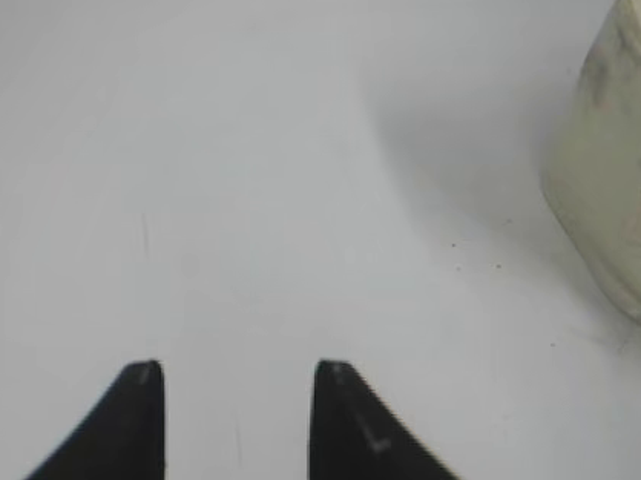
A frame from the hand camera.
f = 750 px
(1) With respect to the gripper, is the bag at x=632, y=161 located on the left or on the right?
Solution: Right
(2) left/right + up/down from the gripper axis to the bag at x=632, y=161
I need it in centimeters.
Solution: Right 19.9 centimeters and down 3.5 centimeters
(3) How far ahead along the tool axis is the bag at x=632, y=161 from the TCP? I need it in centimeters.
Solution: 26.0 centimeters
